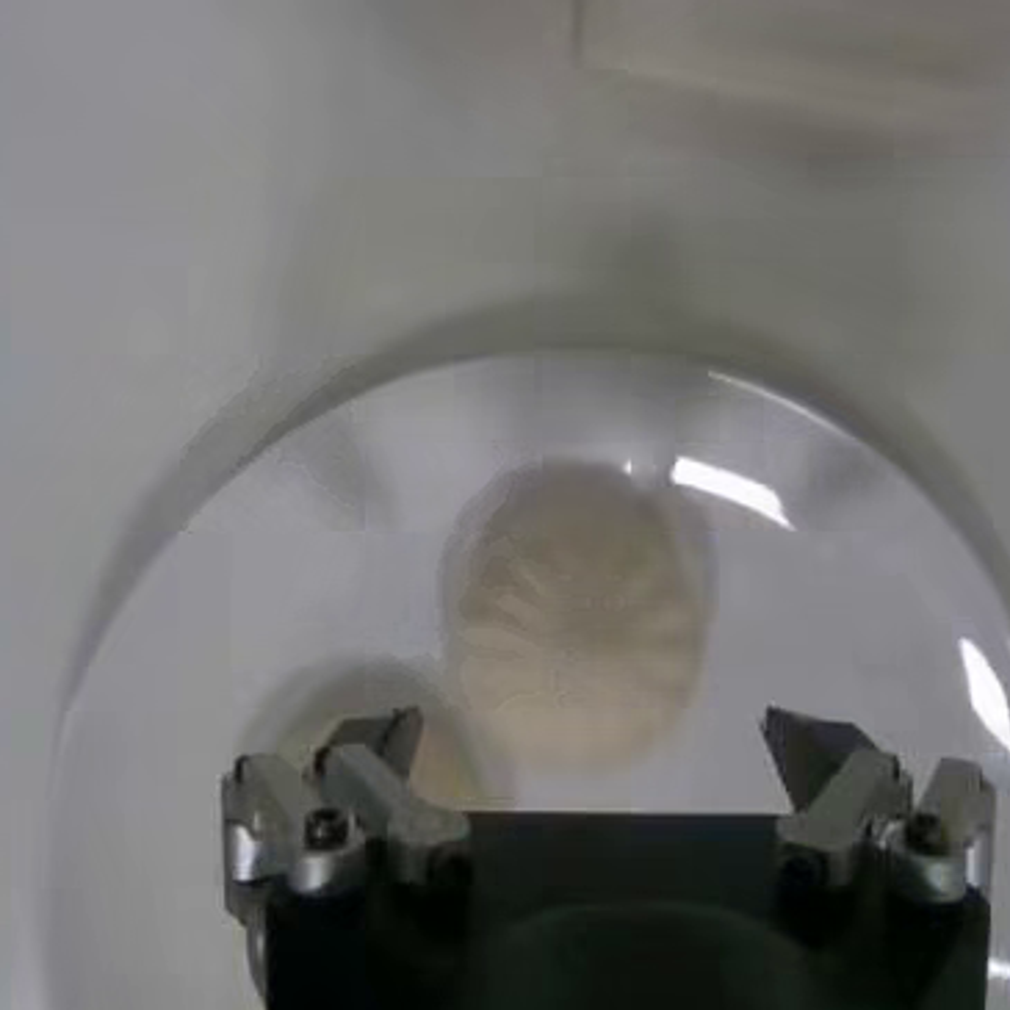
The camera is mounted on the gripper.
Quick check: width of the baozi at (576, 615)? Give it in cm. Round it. About 9 cm, judging by the image.
